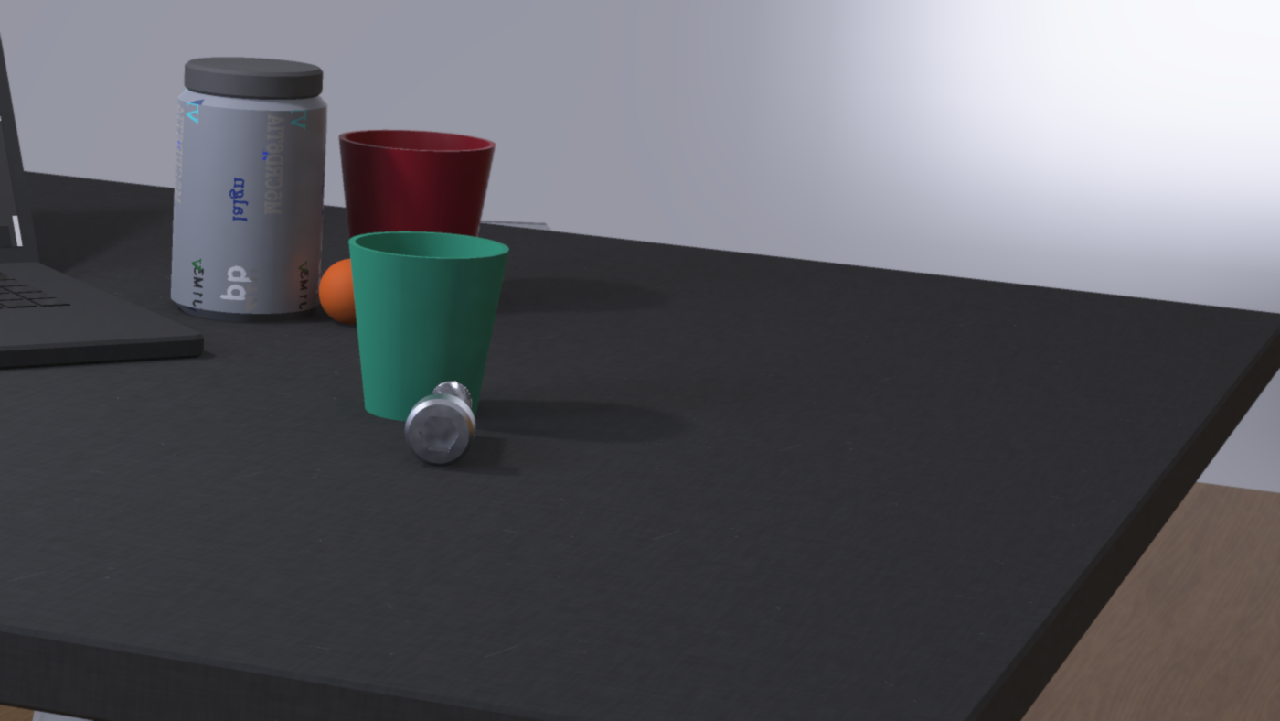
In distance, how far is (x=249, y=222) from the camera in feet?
5.507

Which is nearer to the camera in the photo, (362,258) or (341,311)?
(362,258)

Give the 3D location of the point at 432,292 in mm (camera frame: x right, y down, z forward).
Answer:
(-97, -32, 1454)

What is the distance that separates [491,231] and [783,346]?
39.2 centimetres

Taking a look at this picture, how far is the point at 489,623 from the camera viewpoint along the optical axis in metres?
1.147

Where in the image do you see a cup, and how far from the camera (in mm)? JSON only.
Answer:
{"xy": [423, 314], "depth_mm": 1458}

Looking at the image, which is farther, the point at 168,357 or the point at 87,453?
the point at 168,357

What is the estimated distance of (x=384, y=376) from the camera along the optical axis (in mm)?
1473

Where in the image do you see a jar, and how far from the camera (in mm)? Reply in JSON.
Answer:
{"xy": [249, 189], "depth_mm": 1675}

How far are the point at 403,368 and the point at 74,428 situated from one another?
15.7 centimetres

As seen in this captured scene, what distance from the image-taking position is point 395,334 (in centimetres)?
146.3

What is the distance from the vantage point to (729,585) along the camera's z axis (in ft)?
4.007

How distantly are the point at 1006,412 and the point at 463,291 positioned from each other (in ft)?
0.996

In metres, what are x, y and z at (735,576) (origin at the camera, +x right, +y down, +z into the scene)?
(0.038, 0.086, 1.234)

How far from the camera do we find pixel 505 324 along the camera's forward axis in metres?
1.737

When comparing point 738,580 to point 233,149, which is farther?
point 233,149

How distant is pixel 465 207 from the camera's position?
1.745 metres

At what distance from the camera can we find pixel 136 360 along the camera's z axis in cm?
157.2

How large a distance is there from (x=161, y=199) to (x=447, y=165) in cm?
44.2
